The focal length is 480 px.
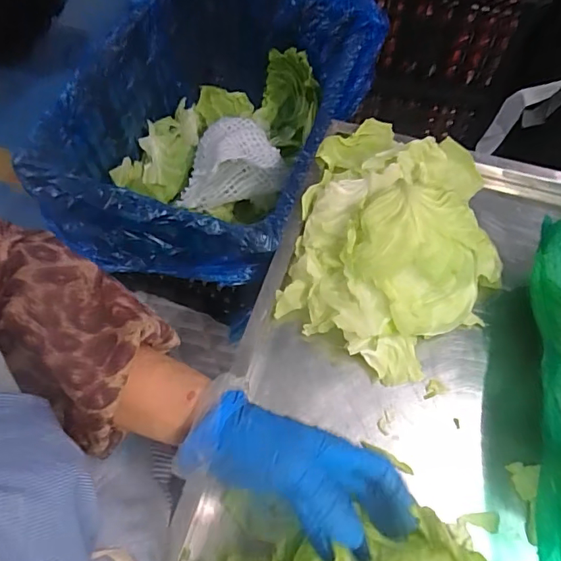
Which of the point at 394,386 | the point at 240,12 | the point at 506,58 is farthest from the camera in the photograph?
the point at 506,58

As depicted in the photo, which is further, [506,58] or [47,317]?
[506,58]

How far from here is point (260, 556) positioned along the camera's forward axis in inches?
16.52

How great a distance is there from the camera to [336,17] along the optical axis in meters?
0.73

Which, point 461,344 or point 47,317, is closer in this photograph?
point 47,317

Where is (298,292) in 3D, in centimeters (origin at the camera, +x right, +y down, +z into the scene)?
(2.0, 1.3, 52.1)

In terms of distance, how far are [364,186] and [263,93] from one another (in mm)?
470

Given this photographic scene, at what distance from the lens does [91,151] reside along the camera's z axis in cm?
67.8

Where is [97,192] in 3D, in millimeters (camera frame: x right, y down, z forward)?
(-213, -102, 561)

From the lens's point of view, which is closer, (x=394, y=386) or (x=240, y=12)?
(x=394, y=386)

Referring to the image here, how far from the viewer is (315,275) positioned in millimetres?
509

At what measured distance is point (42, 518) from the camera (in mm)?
202

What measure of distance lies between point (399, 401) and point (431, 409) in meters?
0.03

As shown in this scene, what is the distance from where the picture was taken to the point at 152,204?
1.823 feet

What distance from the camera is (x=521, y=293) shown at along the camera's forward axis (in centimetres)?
54.5

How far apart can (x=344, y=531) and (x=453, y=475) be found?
22.2 cm

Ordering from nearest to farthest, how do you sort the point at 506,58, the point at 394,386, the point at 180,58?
the point at 394,386, the point at 180,58, the point at 506,58

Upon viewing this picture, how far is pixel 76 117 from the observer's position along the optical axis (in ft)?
2.13

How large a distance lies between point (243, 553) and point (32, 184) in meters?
0.46

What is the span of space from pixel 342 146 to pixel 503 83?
83.8cm

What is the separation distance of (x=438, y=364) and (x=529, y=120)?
1136mm

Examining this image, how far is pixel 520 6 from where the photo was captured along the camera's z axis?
1.08 metres

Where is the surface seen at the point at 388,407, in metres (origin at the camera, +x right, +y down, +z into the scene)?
(0.110, 0.129, 0.487)
